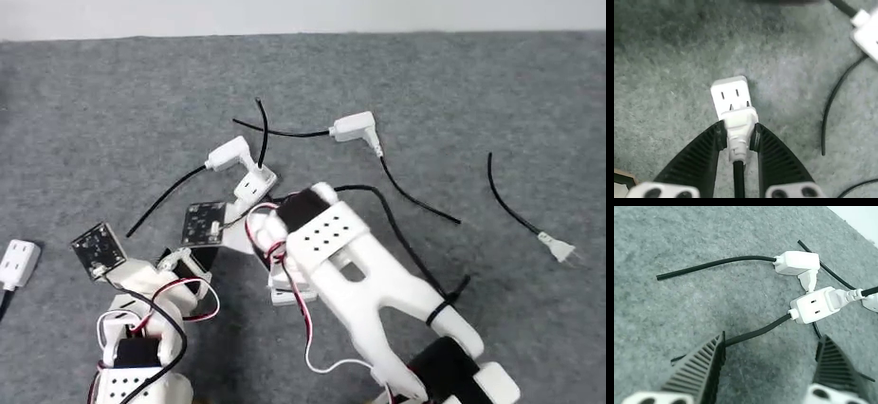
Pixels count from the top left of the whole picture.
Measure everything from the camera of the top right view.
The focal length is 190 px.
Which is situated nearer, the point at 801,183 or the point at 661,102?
the point at 801,183

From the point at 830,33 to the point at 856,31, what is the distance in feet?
0.06

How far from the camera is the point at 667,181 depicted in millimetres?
76

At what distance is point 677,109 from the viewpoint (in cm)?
17.3

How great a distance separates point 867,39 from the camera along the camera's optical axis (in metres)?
0.14

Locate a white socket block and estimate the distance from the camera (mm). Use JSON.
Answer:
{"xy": [731, 92], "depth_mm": 150}

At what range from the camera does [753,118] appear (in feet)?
0.42

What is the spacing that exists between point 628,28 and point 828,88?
0.580 ft

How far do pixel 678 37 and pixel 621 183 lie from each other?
16.7 centimetres

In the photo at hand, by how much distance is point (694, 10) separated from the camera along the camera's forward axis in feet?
0.47

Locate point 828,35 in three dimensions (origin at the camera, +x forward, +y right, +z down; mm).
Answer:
(157, 66, -53)

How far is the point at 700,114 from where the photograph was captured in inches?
6.93

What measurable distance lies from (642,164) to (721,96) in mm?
120

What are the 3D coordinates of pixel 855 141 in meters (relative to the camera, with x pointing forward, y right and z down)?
(0.202, 0.114, 0.046)

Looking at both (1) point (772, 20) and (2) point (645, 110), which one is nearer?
(1) point (772, 20)

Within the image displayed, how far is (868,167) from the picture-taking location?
0.22 metres

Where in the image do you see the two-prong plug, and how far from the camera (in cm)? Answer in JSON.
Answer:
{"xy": [736, 117], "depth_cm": 12.7}

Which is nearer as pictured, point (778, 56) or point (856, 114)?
point (778, 56)

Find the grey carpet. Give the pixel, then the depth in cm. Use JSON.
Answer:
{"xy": [663, 62], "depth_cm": 15.6}

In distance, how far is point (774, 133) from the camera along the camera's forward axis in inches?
7.49
